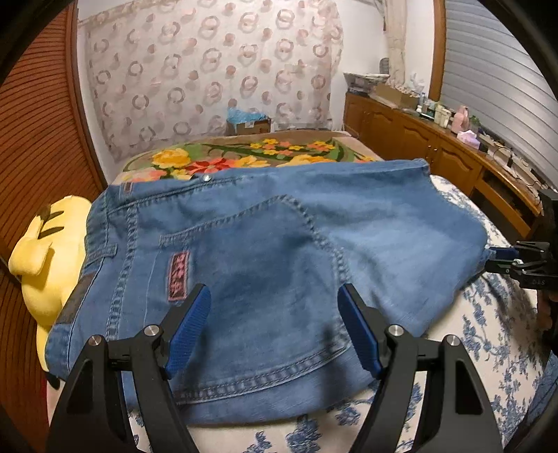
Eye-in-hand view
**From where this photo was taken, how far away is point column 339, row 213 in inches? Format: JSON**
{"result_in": 8.4}

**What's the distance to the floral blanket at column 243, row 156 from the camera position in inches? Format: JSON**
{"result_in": 37.4}

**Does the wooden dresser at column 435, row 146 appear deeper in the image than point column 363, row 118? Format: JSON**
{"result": false}

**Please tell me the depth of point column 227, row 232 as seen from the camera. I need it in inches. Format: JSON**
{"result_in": 7.3}

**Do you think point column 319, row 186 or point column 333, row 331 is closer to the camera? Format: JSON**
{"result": "point column 333, row 331"}

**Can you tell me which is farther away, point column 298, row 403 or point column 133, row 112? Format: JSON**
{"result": "point column 133, row 112"}

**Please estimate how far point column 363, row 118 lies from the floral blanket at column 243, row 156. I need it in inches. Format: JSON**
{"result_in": 52.1}

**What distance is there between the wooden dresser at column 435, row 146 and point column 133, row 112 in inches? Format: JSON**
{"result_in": 88.3}

